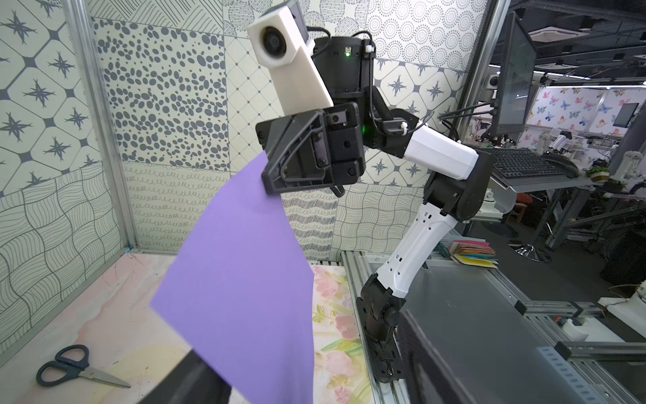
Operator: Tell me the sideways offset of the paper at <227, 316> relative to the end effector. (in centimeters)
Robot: left by 3.6 centimeters
